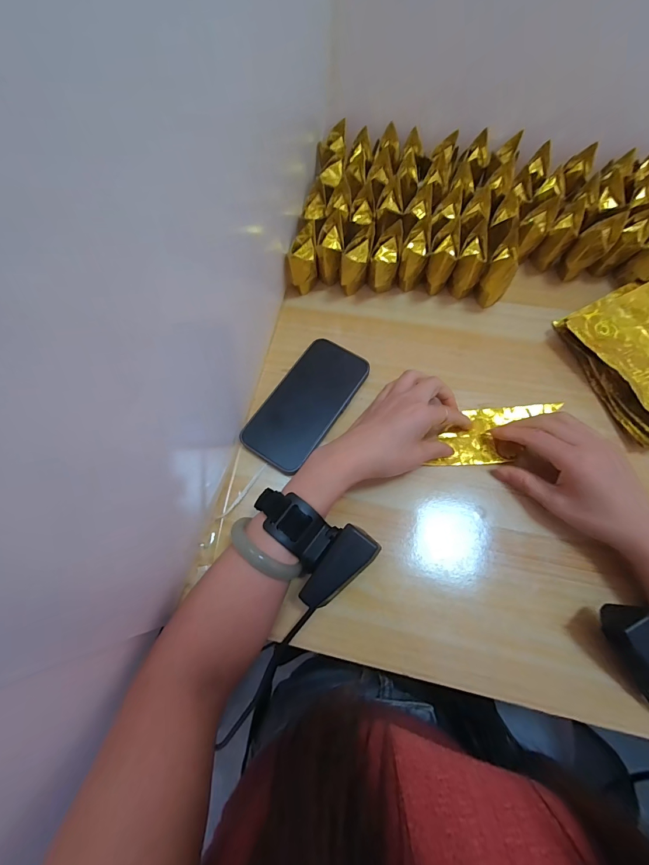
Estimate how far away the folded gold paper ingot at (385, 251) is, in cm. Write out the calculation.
Edge pixels: (396, 221), (382, 292)
Physical size across the view ≈ 8.4 cm
Size in pixels = √((396 − 382)² + (292 − 221)²) = 72 px
Focal length ≈ 350 px
Distance from the camera = focal length × physical size ÷ size in pixels = 350 × 8.4 ÷ 72 = 40.8 cm
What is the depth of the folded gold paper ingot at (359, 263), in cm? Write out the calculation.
Edge pixels: (363, 227), (349, 295)
Physical size across the view ≈ 8.1 cm
Size in pixels = √((363 − 349)² + (295 − 227)²) = 69 px
Distance from the camera = focal length × physical size ÷ size in pixels = 350 × 8.1 ÷ 69 = 41.1 cm
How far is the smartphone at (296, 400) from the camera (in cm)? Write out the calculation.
Edge pixels: (351, 351), (262, 460)
Physical size across the view ≈ 14.6 cm
Size in pixels = √((351 − 262)² + (460 − 351)²) = 141 px
Distance from the camera = focal length × physical size ÷ size in pixels = 350 × 14.6 ÷ 141 = 36.2 cm
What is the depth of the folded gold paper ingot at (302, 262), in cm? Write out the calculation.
Edge pixels: (303, 223), (306, 294)
Physical size across the view ≈ 8.5 cm
Size in pixels = √((306 − 303)² + (294 − 223)²) = 71 px
Distance from the camera = focal length × physical size ÷ size in pixels = 350 × 8.5 ÷ 71 = 41.9 cm
